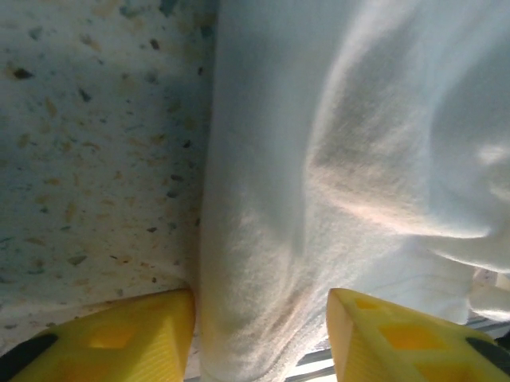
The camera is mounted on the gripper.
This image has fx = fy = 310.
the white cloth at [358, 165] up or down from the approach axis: up
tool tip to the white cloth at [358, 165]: 5cm
